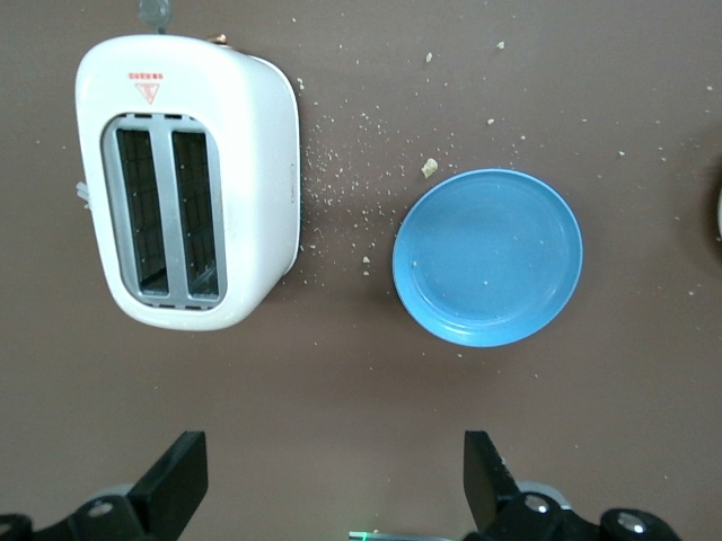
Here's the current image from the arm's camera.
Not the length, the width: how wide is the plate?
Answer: 19.7cm
